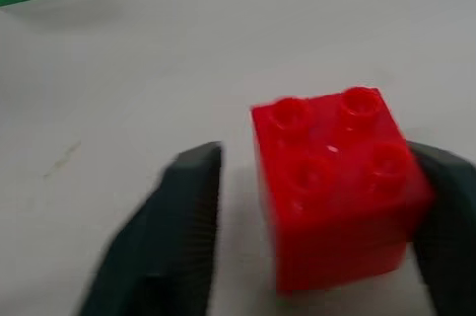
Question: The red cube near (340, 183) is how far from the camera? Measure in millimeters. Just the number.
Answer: 78

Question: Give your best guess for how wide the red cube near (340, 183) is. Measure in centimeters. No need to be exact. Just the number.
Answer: 3

